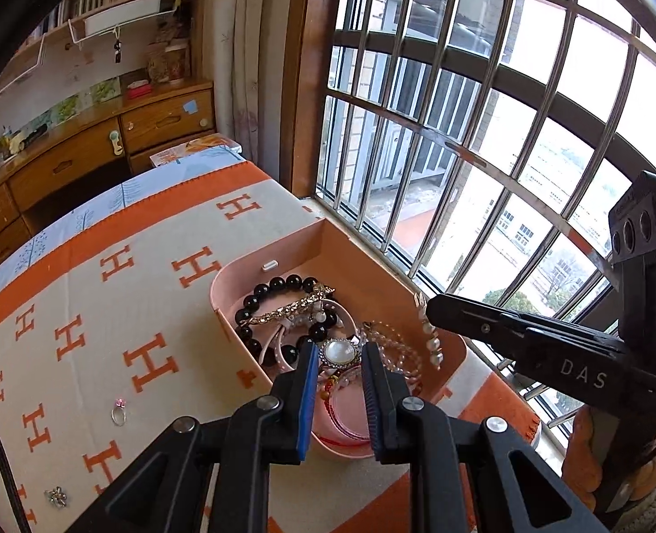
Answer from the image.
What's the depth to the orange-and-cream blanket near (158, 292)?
Looks like 24 cm.
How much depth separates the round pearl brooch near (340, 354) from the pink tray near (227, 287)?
Just about 8 cm.
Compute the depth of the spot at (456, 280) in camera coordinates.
It's 61 cm away.
